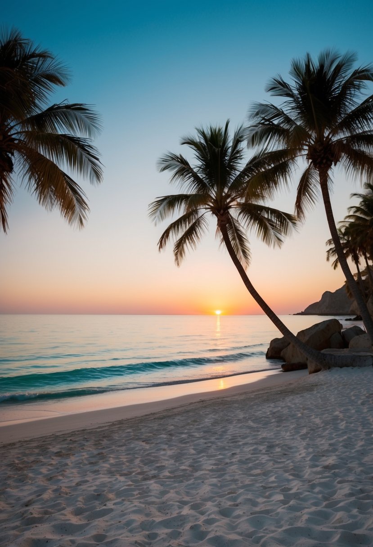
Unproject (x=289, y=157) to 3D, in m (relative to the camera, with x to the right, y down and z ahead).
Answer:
(3.64, -4.10, 11.95)

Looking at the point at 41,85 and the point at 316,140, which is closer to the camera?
the point at 41,85

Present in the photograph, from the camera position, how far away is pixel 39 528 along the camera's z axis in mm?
3109

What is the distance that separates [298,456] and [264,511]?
5.31 feet

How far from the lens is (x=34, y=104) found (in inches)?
307

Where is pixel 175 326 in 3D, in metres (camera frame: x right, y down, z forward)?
(-2.50, 12.35, 78.56)

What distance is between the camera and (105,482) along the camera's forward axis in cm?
419

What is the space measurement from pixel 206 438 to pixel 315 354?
7839 millimetres

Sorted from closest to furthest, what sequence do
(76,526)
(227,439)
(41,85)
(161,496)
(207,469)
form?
(76,526) < (161,496) < (207,469) < (227,439) < (41,85)

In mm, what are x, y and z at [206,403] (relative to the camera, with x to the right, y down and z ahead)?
(557, 3650, 9539)

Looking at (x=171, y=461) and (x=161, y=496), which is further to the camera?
(x=171, y=461)

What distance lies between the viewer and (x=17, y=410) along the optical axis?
11422mm

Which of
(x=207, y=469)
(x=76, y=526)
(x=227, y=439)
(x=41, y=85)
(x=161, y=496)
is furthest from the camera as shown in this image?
(x=41, y=85)

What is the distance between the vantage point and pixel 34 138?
837 cm

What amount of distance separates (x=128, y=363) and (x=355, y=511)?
70.0 ft

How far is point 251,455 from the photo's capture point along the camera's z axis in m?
4.88

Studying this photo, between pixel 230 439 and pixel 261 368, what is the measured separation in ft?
50.1

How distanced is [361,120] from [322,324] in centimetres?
1138

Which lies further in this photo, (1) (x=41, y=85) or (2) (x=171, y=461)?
(1) (x=41, y=85)

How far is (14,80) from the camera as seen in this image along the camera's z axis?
273 inches

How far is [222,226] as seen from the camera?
1291 centimetres

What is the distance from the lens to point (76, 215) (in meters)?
9.86

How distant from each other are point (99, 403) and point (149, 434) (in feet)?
20.3
